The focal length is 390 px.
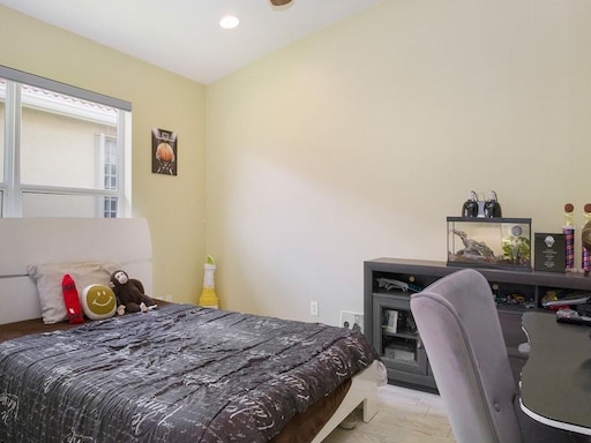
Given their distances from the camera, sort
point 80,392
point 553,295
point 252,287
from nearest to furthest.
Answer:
point 80,392 → point 553,295 → point 252,287

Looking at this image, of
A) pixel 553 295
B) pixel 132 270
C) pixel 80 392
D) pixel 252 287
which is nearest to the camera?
pixel 80 392

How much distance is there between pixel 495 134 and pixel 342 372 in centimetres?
212

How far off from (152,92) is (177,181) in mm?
892

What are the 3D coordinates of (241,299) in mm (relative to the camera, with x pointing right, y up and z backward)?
(-582, -840, -4124)

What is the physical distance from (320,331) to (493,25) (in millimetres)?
2576

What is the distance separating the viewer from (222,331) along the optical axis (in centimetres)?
234

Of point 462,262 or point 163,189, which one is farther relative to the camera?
point 163,189

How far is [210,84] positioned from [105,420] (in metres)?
3.69

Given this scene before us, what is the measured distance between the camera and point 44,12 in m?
2.77

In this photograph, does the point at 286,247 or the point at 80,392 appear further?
the point at 286,247

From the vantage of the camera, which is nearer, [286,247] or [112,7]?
[112,7]

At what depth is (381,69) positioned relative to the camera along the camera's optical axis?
11.0 ft

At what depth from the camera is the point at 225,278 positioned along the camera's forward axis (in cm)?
423

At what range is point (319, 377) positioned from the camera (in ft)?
5.91

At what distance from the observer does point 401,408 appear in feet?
8.30

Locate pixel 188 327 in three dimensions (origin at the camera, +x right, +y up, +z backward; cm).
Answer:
(-68, -67, -243)

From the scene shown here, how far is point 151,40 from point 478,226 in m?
3.08

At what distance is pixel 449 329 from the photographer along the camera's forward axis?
3.00ft

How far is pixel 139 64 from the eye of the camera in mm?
3594

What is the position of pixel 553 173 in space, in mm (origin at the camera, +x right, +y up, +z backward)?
(1797, 333, -2737)

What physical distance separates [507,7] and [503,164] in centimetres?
115

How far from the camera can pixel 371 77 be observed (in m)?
3.40
